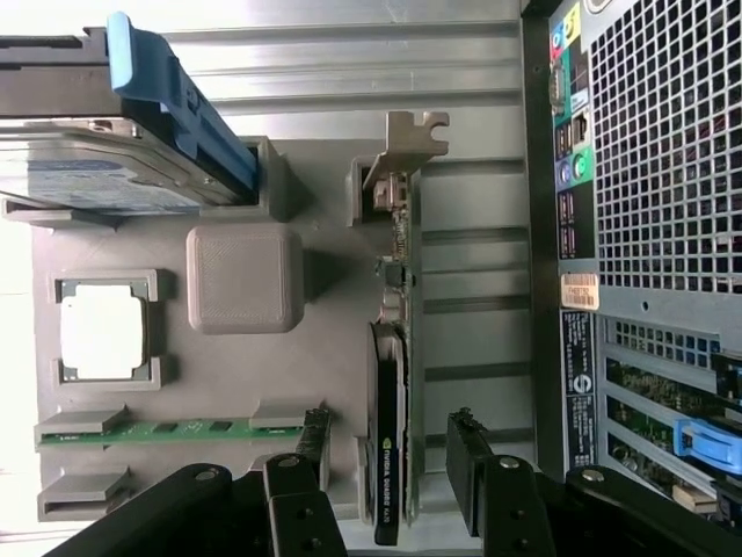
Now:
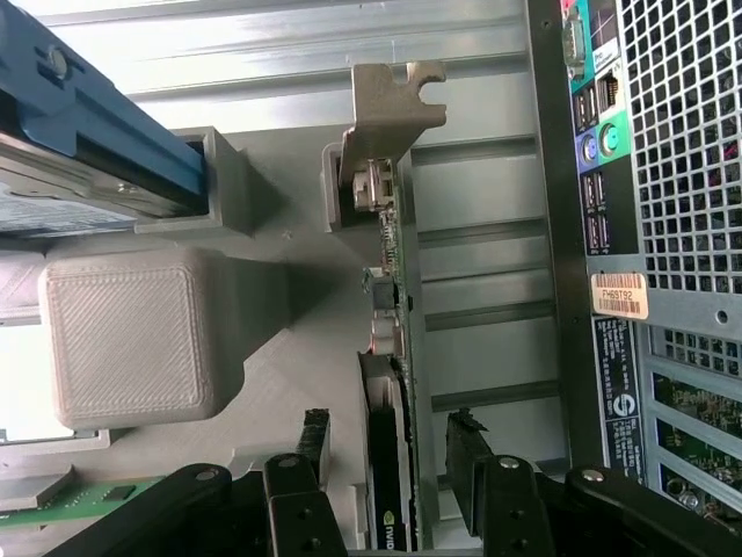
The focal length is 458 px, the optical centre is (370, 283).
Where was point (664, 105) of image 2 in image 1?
[616, 144]
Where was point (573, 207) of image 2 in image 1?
[550, 219]
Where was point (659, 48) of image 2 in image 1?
[615, 100]
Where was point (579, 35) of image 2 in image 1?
[561, 81]
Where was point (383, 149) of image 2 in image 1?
[402, 167]
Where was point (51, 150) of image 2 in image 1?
[185, 154]
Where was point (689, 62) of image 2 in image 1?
[632, 115]
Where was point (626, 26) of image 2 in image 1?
[594, 80]
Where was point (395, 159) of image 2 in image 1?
[410, 173]
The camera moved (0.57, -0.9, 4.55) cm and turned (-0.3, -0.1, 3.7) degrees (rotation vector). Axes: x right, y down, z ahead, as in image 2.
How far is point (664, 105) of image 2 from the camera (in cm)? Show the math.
Match in image 1: (616, 144)
Lens distortion: small
Without the rotation = (616, 144) rotated by (0.3, 0.1, -3.7) degrees = (608, 126)
Disparity in x = 608 - 664 = -56 px
Pixels from centre = 608 - 370 = 238 px
Depth = (focal length * move right - pixels from centre * move ahead) / disparity = (458 * 0.57 - 238 * 4.55) / (-56) = (261.06 - 1082.9) / (-56) = -821.84 / (-56) = 14.7 cm
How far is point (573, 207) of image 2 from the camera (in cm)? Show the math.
Match in image 1: (550, 219)
Lens distortion: small
Without the rotation = (550, 219) rotated by (0.3, 0.1, -3.7) degrees = (546, 205)
Disparity in x = 546 - 573 = -27 px
Pixels from centre = 546 - 370 = 176 px
Depth = (focal length * move right - pixels from centre * move ahead) / disparity = (458 * 0.57 - 176 * 4.55) / (-27) = (261.06 - 800.8) / (-27) = -539.74 / (-27) = 20.0 cm
